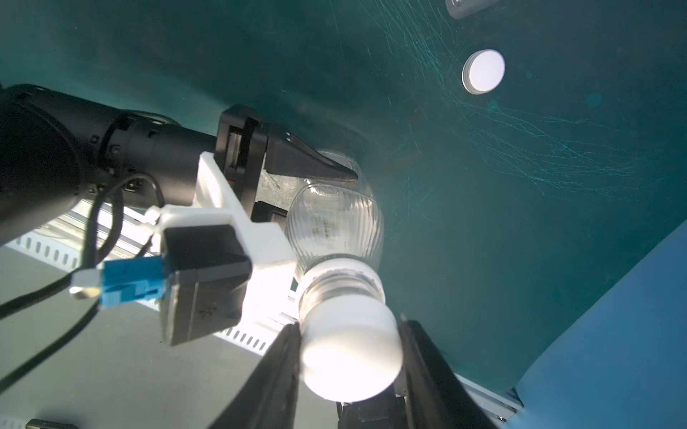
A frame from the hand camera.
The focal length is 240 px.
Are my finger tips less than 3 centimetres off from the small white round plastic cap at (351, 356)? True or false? true
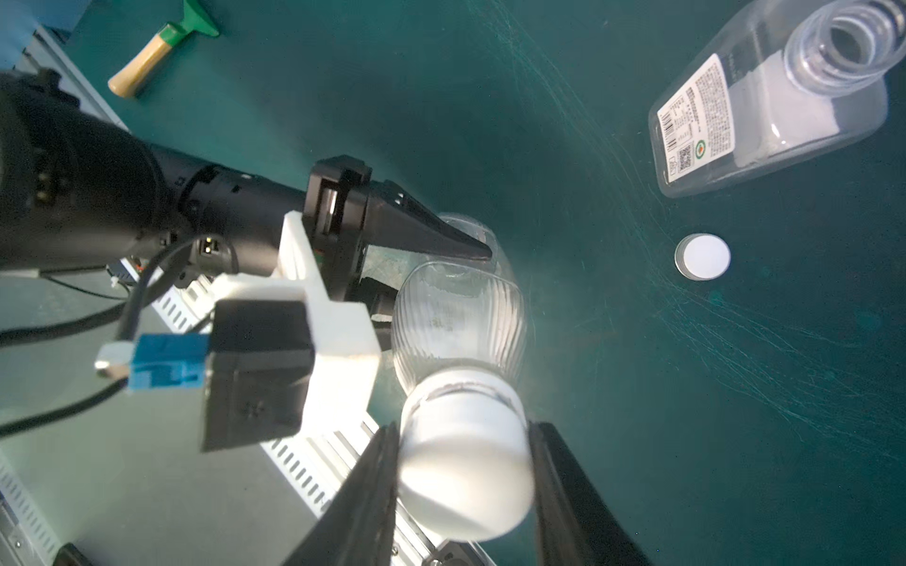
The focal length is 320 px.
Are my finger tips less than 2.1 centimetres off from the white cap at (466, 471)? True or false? true
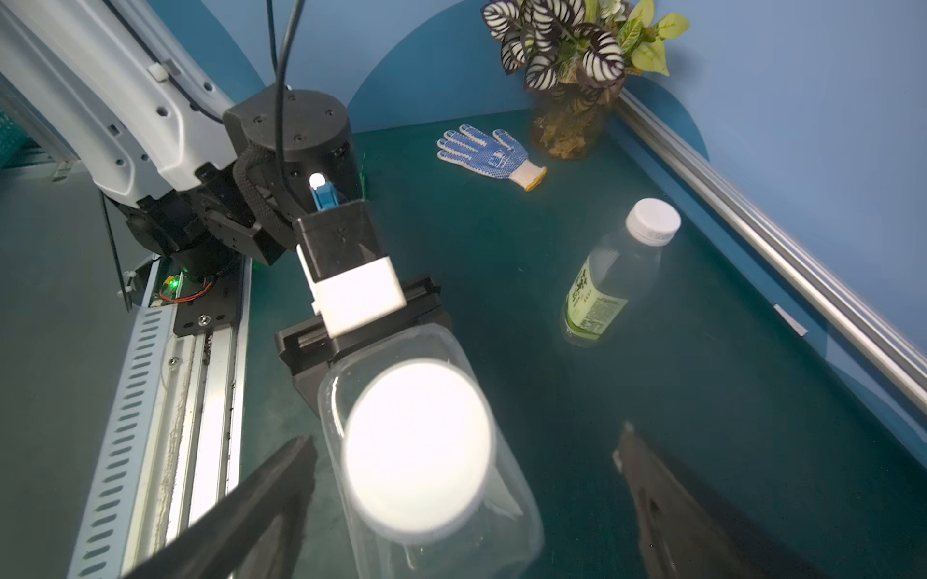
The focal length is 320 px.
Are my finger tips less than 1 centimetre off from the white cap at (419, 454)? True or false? false
